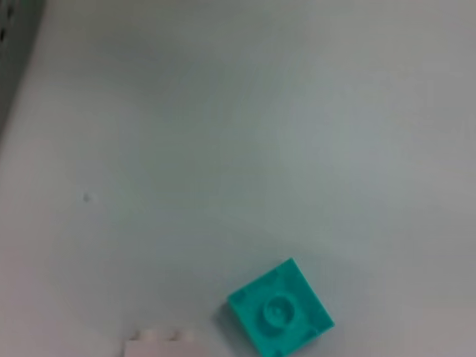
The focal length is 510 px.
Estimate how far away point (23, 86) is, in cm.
23.3
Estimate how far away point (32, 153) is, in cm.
22.7
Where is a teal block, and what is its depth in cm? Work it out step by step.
Position in the image: (278, 309)
Opposite edges: (259, 278), (301, 346)
Size in pixels = √((301 − 259)² + (346 − 278)²) = 80 px
Physical size ≈ 3.1 cm
Depth = focal length × physical size / size in pixels = 510 × 3.1 / 80 = 19.8 cm
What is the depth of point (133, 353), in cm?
19.6
